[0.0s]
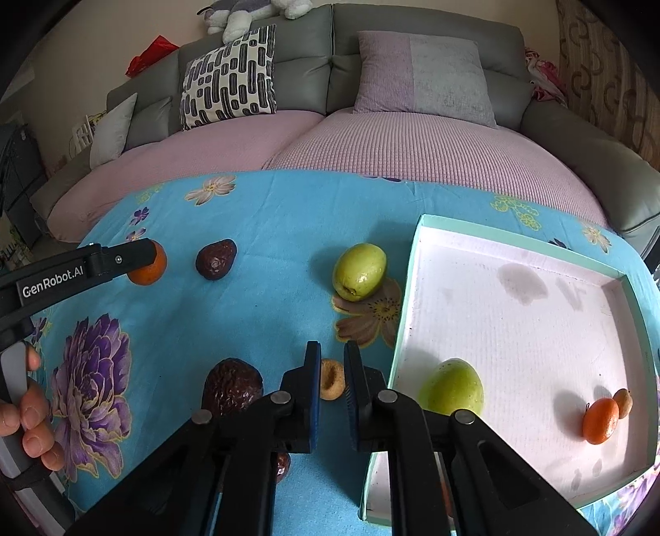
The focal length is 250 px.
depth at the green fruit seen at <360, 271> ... 18 cm
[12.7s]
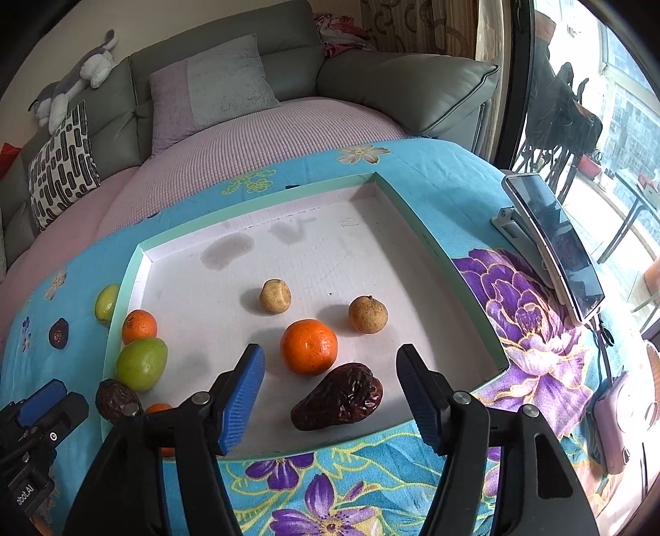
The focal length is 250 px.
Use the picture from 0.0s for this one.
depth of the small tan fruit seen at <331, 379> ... 13 cm
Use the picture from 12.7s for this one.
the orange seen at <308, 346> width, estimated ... 4 cm
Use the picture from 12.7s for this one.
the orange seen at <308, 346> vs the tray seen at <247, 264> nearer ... the orange
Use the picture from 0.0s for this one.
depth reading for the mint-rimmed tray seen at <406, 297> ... 16 cm
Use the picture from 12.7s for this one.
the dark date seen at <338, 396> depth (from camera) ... 13 cm
